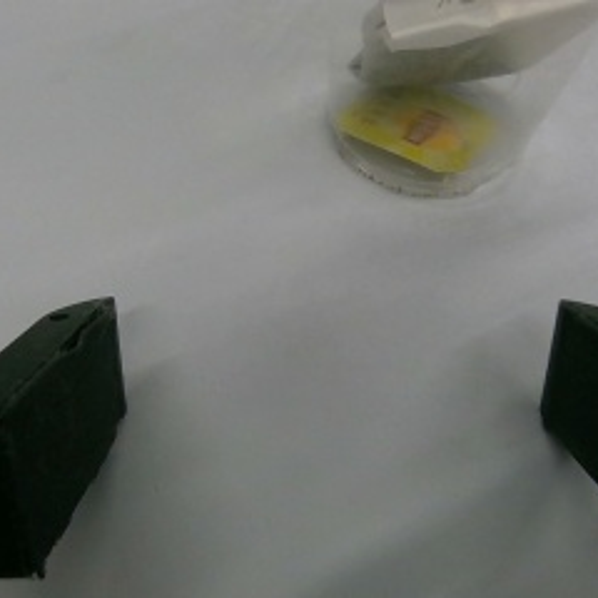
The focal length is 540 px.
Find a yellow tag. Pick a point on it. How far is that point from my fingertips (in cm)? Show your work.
Where the fingertips would meet: pixel (330, 330), depth ≈ 11.2 cm
Yellow tag: pixel (414, 120), depth ≈ 12.6 cm
Ahead = object depth − fingertip depth = 12.6 − 11.2 = 1.4 cm
Right of the fingertips ≈ 2.1 cm
Down from the fingertips ≈ -4.8 cm
Distance = √(ahead² + right² + down²) = √(1.4² + 2.1² + (-4.8)²) = 5.4 cm
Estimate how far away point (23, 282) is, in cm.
10.9
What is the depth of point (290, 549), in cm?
8.6
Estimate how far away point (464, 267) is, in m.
0.112
